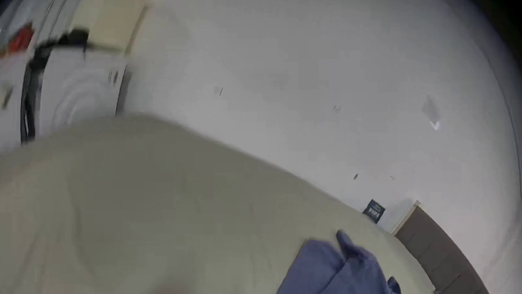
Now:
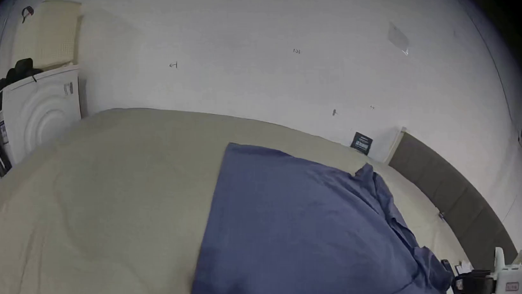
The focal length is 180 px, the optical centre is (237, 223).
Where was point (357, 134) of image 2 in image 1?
[372, 201]
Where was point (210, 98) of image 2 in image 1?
[243, 134]
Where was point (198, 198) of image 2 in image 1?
[216, 251]
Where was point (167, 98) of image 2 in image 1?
[202, 121]
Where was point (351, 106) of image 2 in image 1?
[373, 173]
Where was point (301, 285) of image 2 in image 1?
out of view
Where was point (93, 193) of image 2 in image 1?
[109, 209]
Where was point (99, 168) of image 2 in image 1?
[120, 181]
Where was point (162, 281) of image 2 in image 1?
out of view
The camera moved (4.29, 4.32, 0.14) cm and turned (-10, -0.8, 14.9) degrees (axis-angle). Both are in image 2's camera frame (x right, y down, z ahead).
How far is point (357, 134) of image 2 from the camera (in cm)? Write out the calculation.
In image 1: (372, 201)
Lens distortion: too large to triangulate
Depth by eye: about 95.3 cm
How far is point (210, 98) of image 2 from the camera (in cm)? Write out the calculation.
In image 1: (243, 134)
Lens distortion: too large to triangulate
Depth by eye: about 84.0 cm
